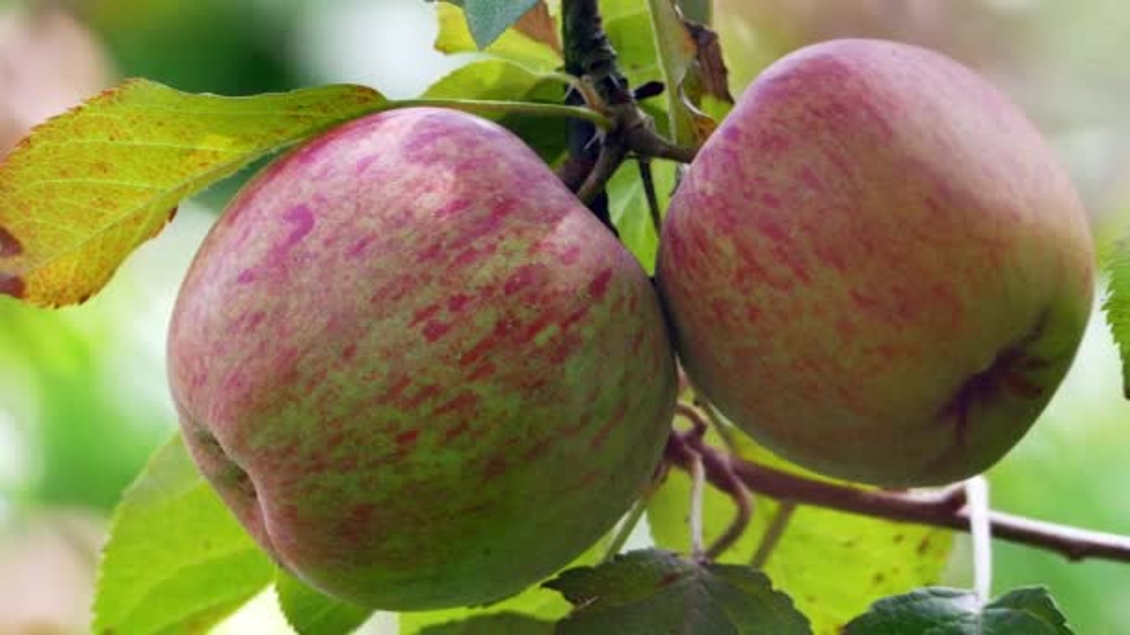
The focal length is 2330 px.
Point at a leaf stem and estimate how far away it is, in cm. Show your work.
Position in the image: (508, 108)
Edge pixels: (385, 104), (610, 119)
Size in pixels = √((610 − 385)² + (119 − 104)²) = 225 px
True size ≈ 3.8 cm
Depth = focal length × true size ÷ size in pixels = 2330 × 3.8 ÷ 225 = 39.4 cm
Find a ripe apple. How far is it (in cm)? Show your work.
Position in the image: (419, 364)
Edge pixels: (233, 201), (608, 528)
Size in pixels = √((608 − 233)² + (528 − 201)²) = 498 px
True size ≈ 7.3 cm
Depth = focal length × true size ÷ size in pixels = 2330 × 7.3 ÷ 498 = 34.2 cm
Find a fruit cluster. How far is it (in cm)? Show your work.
Position in the image: (556, 346)
Edge pixels: (184, 413), (1084, 227)
Size in pixels = √((1084 − 184)² + (413 − 227)²) = 919 px
True size ≈ 13.6 cm
Depth = focal length × true size ÷ size in pixels = 2330 × 13.6 ÷ 919 = 34.5 cm
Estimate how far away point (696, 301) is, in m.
0.358
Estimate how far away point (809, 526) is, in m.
0.470
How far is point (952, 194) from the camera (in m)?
0.340
